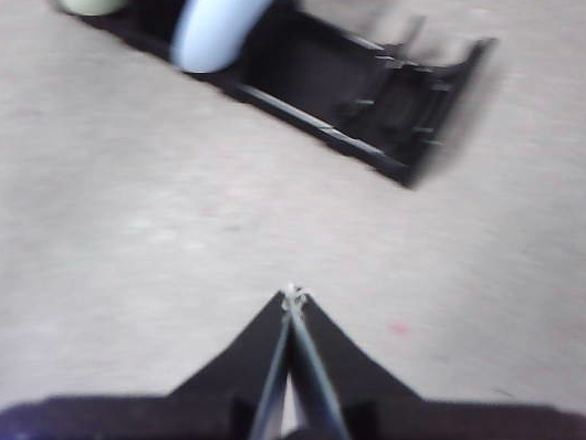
Q: Give a pixel on a rack, and its distance along the optical axis in centimeters.
A: <377, 97>, 46.3 centimetres
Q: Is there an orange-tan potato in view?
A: no
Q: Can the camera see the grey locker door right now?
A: no
